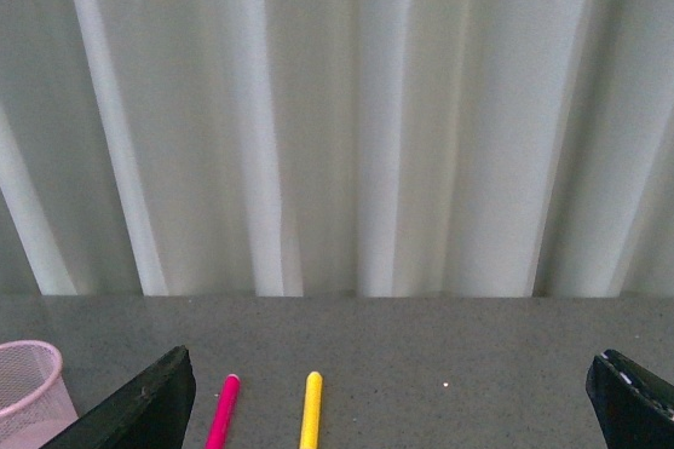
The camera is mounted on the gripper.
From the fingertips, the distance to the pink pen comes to 38 cm.
